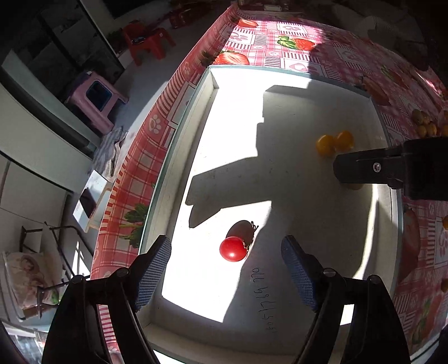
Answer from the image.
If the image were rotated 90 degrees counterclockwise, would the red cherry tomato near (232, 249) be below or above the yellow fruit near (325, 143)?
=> below
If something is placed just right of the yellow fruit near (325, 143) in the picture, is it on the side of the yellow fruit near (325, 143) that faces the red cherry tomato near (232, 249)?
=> no
